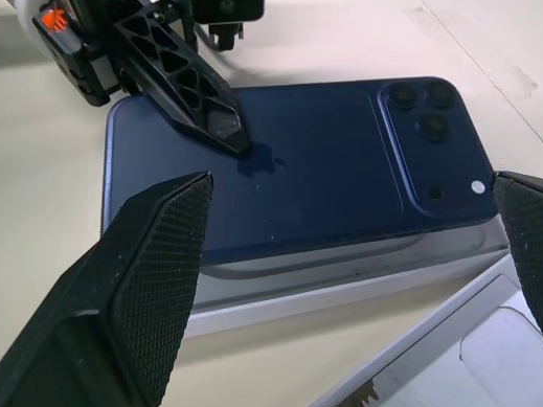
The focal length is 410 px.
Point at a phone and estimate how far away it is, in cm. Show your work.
Position in the image: (356, 162)
Edges: (105, 186), (485, 155)
Size in the image = √((485 − 105)² + (186 − 155)²) = 381 px
Physical size ≈ 16.5 cm
Depth = focal length × physical size / size in the image = 410 × 16.5 / 381 = 17.8 cm
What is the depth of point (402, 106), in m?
0.200
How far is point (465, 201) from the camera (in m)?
0.182
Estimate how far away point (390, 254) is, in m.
0.198
